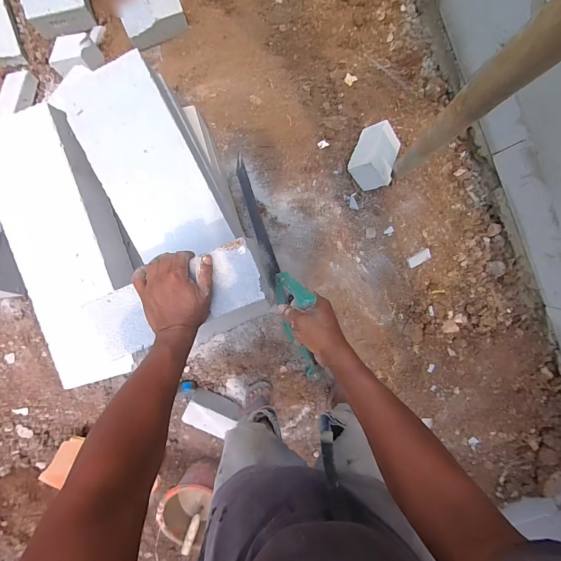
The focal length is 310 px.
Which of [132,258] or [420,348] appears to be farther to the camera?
[420,348]

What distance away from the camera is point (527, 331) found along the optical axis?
1308 mm

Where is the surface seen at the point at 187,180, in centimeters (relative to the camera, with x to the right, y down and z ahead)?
(-19.9, -21.4, 66.8)

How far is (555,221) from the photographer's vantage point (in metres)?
1.047

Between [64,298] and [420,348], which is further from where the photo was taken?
[420,348]

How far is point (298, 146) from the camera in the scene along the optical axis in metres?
1.131

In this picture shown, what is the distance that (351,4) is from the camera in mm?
1282

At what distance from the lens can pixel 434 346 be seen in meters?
1.317

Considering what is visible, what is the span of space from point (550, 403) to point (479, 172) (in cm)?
103.2

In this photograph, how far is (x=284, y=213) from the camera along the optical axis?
1.099 m

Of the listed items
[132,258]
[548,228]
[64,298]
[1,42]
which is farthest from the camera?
[1,42]

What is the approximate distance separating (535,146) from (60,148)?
1.352 m

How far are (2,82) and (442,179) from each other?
176.9cm

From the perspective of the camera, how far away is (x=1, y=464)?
3.765 ft

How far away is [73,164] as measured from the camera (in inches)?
26.63

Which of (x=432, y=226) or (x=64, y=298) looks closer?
(x=64, y=298)

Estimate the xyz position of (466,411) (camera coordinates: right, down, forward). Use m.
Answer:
(0.801, 0.565, 1.347)

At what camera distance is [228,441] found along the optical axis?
75.7cm

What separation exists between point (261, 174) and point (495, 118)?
864 millimetres

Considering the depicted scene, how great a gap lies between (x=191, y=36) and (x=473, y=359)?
169.4 cm

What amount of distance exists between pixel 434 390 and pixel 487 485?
0.501m

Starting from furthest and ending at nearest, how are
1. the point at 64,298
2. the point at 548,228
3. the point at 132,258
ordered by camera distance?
the point at 548,228 > the point at 132,258 > the point at 64,298

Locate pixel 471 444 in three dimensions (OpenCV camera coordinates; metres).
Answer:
(0.829, 0.713, 1.355)
